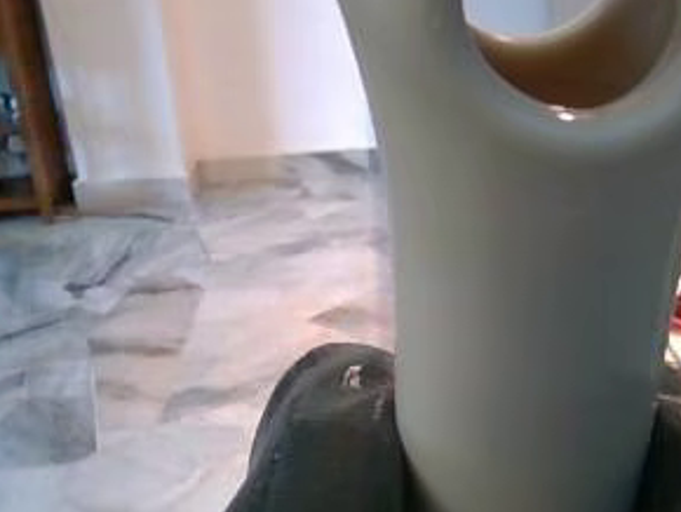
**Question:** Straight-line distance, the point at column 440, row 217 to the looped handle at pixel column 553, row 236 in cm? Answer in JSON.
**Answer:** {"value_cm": 0.8}

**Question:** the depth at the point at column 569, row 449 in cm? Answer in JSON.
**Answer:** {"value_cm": 6.8}

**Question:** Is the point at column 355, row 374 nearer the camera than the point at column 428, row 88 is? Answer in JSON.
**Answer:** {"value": false}

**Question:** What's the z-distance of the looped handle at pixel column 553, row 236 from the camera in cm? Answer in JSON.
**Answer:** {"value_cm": 6.1}

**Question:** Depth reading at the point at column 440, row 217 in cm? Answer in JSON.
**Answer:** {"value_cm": 6.4}

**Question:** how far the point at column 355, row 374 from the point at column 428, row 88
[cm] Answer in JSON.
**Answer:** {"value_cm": 3.1}

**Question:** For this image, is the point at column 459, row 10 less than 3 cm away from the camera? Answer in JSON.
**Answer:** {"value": false}

